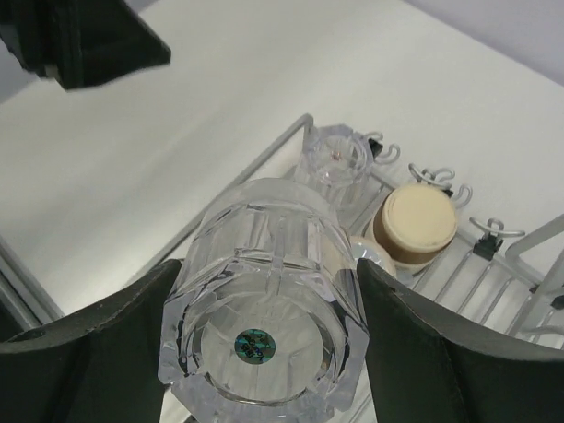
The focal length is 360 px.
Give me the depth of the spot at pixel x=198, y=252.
approximately 12.3 centimetres
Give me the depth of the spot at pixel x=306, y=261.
approximately 11.3 centimetres
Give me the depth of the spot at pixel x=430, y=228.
approximately 31.1 centimetres
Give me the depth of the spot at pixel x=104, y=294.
approximately 41.7 centimetres
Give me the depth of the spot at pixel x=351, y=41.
approximately 58.6 centimetres
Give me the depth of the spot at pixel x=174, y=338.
approximately 10.8 centimetres
